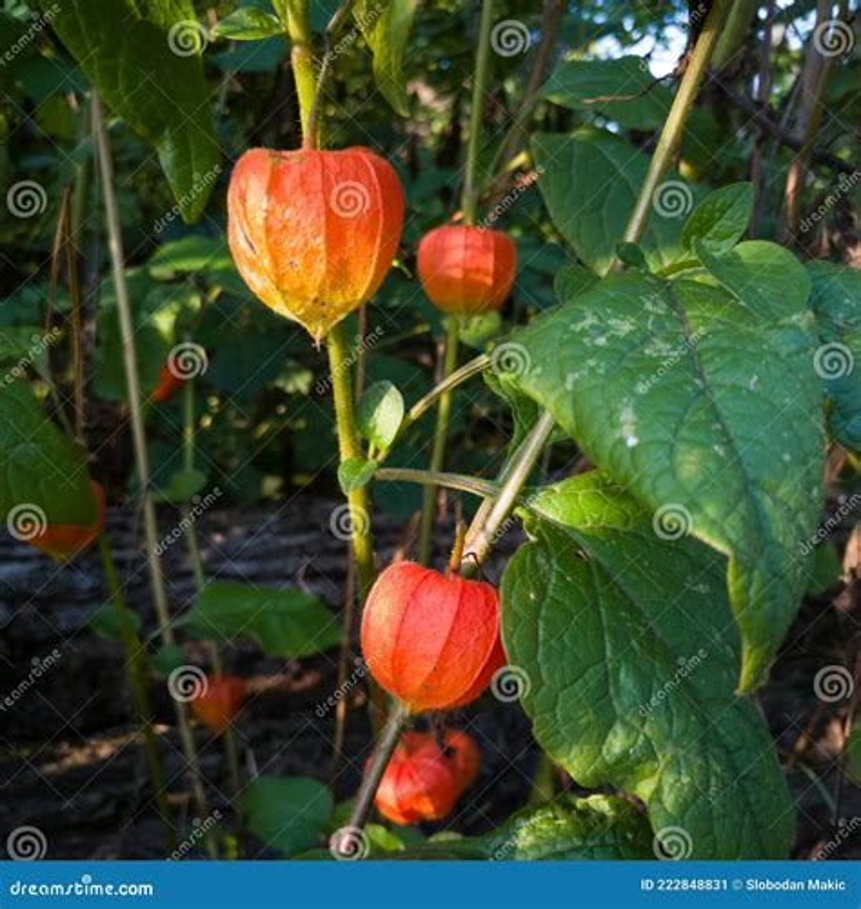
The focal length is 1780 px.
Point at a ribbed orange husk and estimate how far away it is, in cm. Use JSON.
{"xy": [315, 229], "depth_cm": 47.4}
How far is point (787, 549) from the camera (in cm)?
39.7
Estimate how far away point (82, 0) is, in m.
0.50
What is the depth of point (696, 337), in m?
0.43
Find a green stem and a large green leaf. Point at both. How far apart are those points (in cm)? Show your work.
Green stem: at (140, 442), depth ≈ 76.8 cm
Large green leaf: at (698, 422), depth ≈ 40.8 cm
Difference in the image plane ≈ 18.6 cm
Depth difference = 76.8 − 40.8 = 36.0 cm
Straight-line distance = √(difference in the image plane² + depth difference²) = √(18.6² + 36.0²) = 40.5 cm
